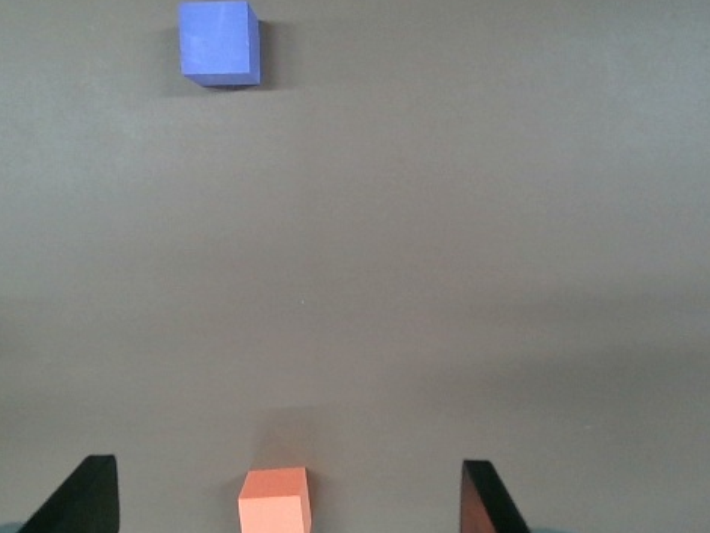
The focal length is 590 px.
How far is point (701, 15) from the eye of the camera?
548mm

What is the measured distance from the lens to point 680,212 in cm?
57.5

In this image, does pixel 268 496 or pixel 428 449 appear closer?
pixel 268 496

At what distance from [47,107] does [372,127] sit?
12.46 inches

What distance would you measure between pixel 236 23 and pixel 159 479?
18.13 inches

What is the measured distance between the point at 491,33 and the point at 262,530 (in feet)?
1.695

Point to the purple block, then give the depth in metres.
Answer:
(219,40), 0.487 metres

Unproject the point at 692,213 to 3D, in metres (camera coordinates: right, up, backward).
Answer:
(0.327, 0.051, -0.575)

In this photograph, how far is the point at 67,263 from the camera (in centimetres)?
57.5

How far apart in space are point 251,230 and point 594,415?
15.53 inches

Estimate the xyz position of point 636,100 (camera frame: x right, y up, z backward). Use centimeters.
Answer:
(26.7, 15.8, -55.9)

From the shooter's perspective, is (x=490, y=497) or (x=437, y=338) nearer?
(x=490, y=497)

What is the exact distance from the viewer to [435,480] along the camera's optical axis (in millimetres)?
613

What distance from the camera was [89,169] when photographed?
0.562 metres

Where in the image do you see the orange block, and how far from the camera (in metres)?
[274,512], 0.551 metres

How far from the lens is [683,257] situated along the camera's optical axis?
581 millimetres

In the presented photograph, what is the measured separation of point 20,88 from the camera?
549 millimetres

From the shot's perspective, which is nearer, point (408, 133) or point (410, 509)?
point (408, 133)

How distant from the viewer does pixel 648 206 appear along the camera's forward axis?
1.881ft
